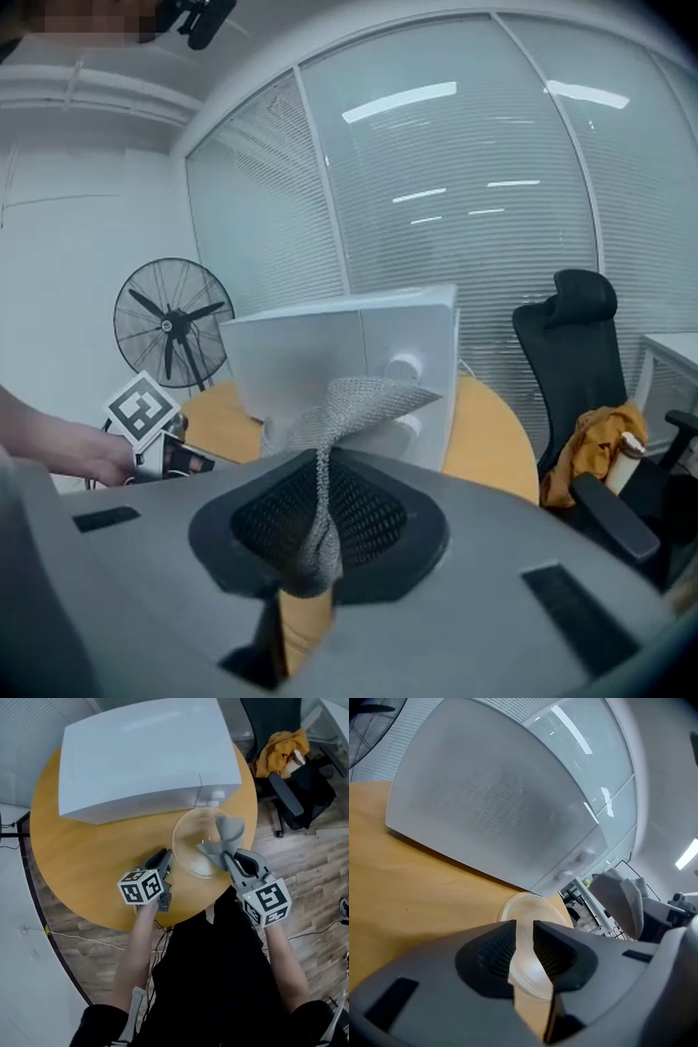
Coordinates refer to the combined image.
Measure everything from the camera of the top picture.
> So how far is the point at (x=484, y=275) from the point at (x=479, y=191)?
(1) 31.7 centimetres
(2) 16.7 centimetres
1
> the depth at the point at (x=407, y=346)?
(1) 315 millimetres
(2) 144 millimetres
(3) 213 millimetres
3
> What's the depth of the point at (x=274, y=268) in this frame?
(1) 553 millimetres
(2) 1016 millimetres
2
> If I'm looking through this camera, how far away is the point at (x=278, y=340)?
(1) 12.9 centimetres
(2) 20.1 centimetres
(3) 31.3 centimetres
3
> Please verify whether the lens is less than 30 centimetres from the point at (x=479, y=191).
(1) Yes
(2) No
2
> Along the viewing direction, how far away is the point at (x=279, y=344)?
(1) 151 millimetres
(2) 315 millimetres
2
